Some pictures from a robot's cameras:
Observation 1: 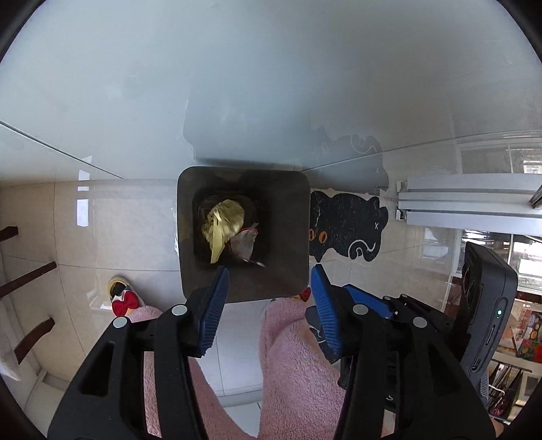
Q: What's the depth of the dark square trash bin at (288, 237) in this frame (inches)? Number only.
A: 14.3
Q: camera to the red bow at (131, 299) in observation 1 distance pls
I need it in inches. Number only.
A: 18.9
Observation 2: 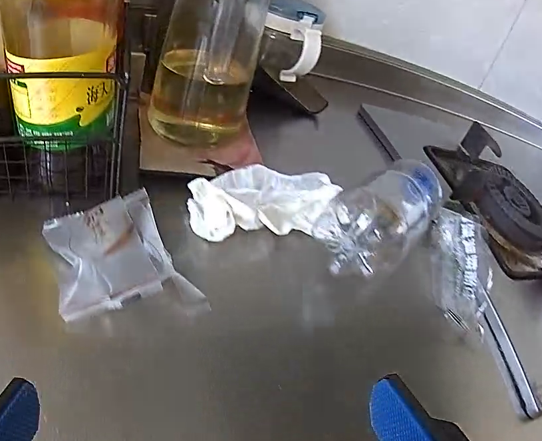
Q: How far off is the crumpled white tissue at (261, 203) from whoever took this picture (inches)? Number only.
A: 10.8
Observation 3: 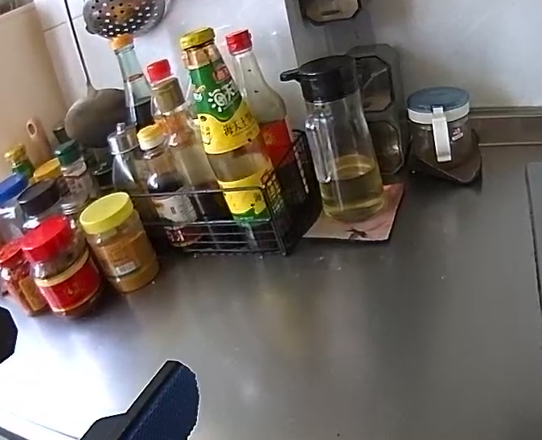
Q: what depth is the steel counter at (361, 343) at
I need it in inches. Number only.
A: 17.2
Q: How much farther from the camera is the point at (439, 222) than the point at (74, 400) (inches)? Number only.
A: 3.4
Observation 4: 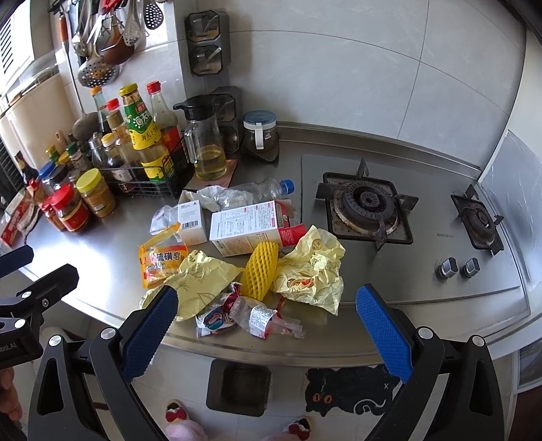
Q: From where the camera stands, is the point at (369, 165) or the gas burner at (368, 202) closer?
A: gas burner at (368, 202)
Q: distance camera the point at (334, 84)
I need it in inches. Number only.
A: 19.5
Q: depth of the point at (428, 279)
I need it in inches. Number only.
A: 13.3
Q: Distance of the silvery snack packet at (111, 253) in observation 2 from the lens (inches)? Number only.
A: 7.7
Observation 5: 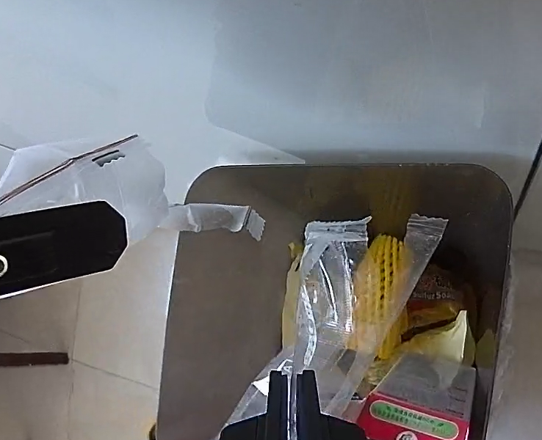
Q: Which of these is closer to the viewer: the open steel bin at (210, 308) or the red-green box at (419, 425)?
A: red-green box
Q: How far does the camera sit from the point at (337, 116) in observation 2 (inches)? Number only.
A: 18.3
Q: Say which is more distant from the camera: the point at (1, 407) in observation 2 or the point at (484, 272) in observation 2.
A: point at (484, 272) in observation 2
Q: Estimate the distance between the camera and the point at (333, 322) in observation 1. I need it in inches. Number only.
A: 3.1
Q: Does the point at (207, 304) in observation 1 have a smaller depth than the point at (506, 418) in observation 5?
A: yes
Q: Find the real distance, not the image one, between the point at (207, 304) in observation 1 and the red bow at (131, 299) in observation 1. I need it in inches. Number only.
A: 22.9
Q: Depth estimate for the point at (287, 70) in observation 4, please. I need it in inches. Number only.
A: 18.9
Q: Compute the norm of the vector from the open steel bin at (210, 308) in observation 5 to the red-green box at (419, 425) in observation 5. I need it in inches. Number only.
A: 5.9
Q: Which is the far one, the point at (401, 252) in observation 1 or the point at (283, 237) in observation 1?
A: point at (401, 252) in observation 1
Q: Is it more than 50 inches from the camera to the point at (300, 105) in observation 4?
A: no
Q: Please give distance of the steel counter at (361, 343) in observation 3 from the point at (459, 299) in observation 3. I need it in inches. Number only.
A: 4.1
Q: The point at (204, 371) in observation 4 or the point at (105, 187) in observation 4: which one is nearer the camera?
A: point at (105, 187) in observation 4
